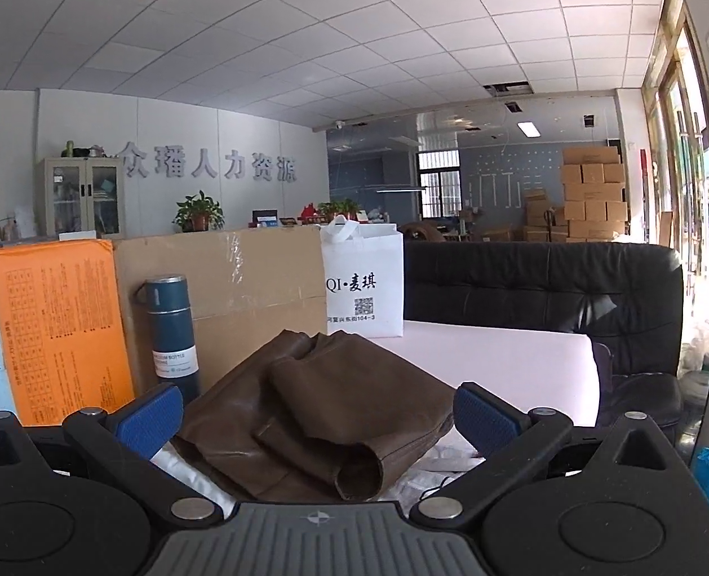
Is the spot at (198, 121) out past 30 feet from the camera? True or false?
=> False
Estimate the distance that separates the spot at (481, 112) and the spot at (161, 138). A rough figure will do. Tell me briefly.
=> About 14 feet.
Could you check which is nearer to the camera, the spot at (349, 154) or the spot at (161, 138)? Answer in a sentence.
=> The spot at (161, 138) is closer.
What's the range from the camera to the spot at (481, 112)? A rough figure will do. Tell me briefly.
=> Roughly 18 feet from the viewpoint.
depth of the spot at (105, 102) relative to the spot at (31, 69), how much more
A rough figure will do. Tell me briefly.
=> Approximately 3 feet.
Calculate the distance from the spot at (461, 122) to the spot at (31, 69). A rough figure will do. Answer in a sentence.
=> I'd say 18 feet.
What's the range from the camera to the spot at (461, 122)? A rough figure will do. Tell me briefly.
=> Close to 19 feet.
